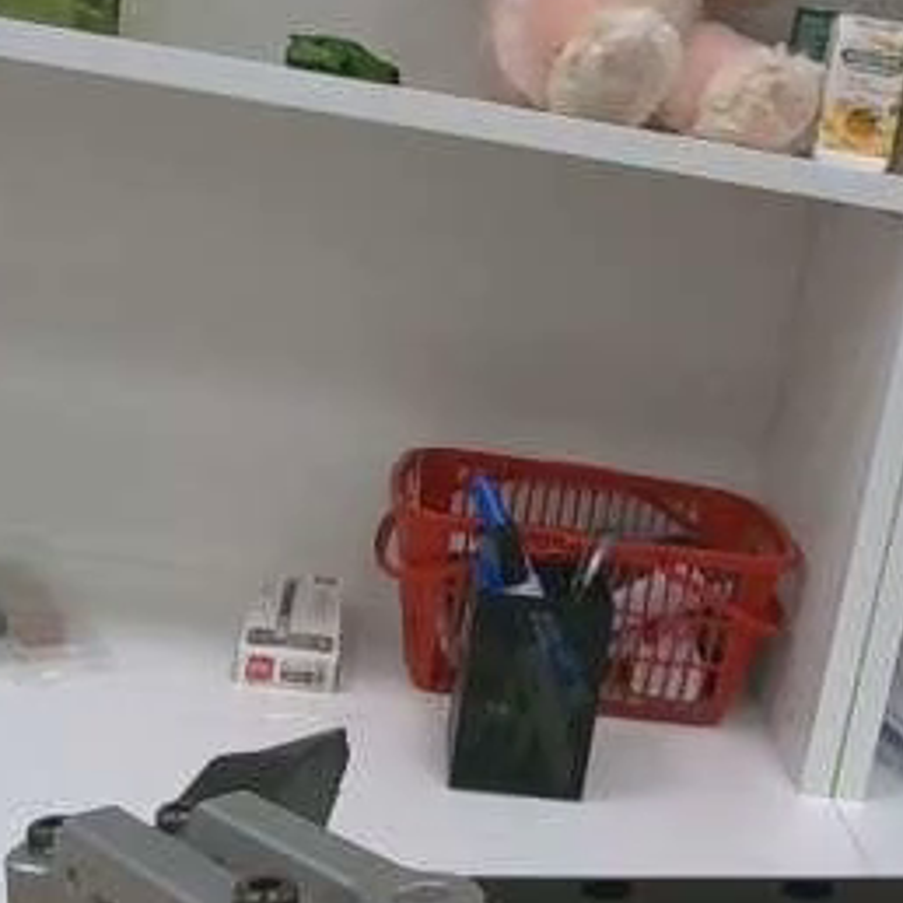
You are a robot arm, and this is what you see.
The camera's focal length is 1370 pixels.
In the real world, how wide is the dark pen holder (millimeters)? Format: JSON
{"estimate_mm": 63}
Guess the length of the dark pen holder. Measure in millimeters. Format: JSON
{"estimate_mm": 113}
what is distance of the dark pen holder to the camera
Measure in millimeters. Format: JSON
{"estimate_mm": 650}
